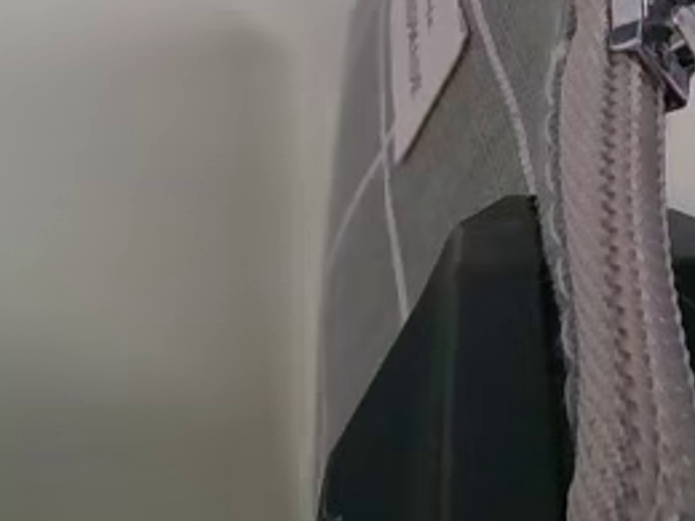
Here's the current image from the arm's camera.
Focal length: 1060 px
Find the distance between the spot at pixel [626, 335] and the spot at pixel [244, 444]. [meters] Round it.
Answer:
~0.13m
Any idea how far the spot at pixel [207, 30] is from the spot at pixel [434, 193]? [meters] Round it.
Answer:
approx 0.16m
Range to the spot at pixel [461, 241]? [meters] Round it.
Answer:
Estimated at 0.08m.
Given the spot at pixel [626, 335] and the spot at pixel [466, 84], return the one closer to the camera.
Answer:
The closer one is the spot at pixel [626, 335].
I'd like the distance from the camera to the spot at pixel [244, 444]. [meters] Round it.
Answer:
0.19m from the camera.
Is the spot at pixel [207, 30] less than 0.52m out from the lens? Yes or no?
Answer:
yes
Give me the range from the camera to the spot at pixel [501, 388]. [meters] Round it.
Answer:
Roughly 0.06m.
